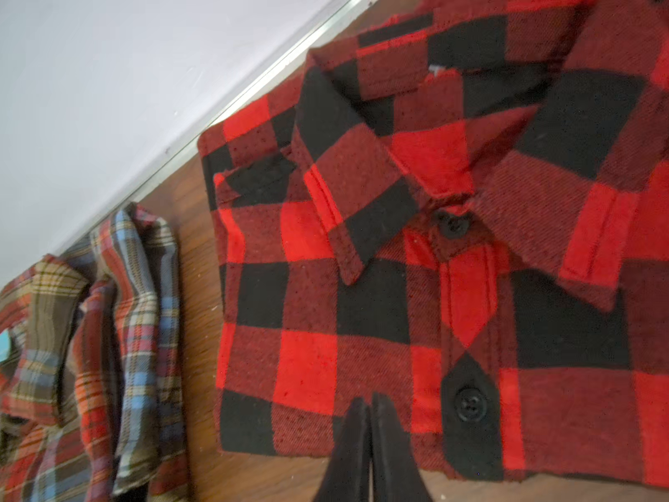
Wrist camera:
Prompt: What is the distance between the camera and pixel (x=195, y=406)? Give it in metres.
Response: I'd estimate 0.22 metres.

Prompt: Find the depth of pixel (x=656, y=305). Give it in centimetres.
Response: 11 centimetres or so.

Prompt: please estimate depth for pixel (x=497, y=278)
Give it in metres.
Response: Estimated at 0.13 metres.

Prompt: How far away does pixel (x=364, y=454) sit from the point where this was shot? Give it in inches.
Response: 3 inches or so.

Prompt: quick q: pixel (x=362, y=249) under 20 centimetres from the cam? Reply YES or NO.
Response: YES

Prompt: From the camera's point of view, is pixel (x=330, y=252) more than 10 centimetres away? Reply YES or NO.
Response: YES

